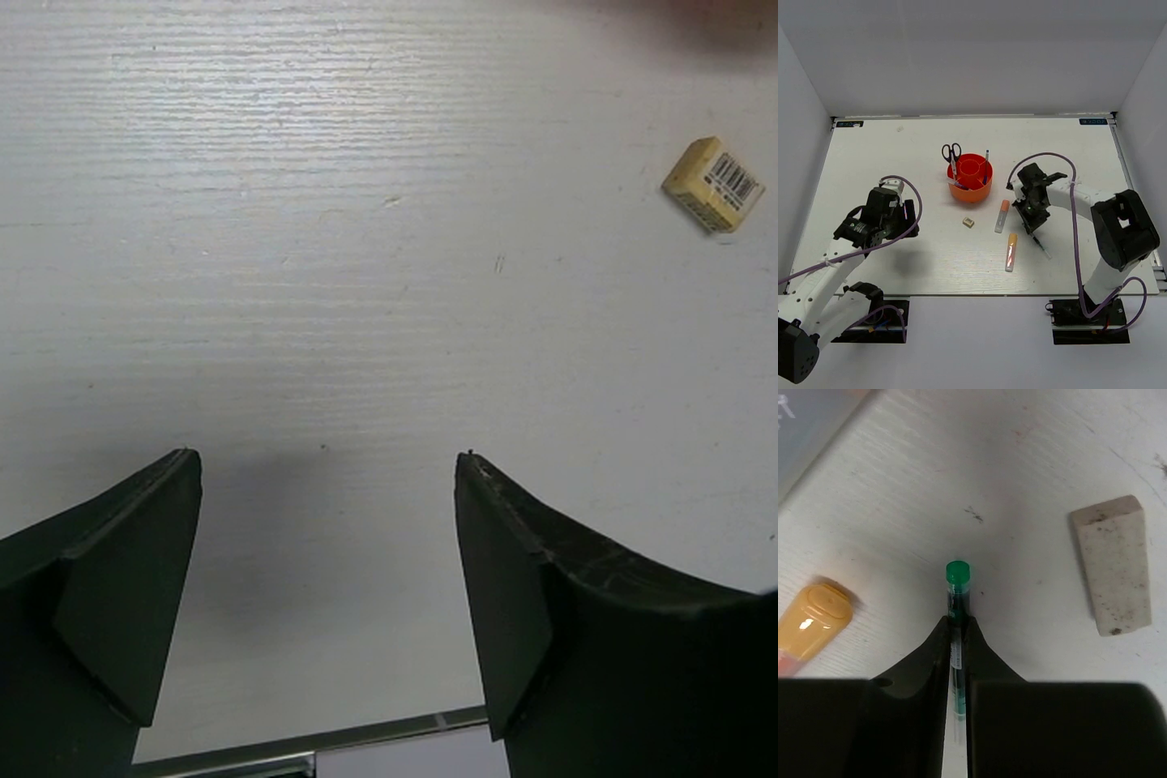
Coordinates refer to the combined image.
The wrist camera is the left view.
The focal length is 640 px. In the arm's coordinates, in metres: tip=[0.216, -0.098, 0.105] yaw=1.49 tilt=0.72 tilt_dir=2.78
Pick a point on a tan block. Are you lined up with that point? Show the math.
Tan block: at (717, 184)
Spot straight below the gripper: (276, 390)
Gap right in the picture: about 0.169 m
Gap up in the picture: about 0.077 m
Picture right, in the arm's axes = (cos(yaw), sin(yaw)) = (cos(1.49), sin(1.49)) = (0.081, 0.997)
Picture up, in the arm's axes = (-sin(yaw), cos(yaw)) = (-0.997, 0.081)
Move = gap right * picture right + gap up * picture up = 0.169 * (0.081, 0.997) + 0.077 * (-0.997, 0.081) = (-0.063, 0.175) m
Target = tip + move = (0.216, -0.098) + (-0.063, 0.175) = (0.153, 0.077) m
Length of the move = sqrt((-0.063)^2 + 0.175^2) = 0.186 m
Lined up (within 0.02 m)? 0.186 >= 0.02, so no
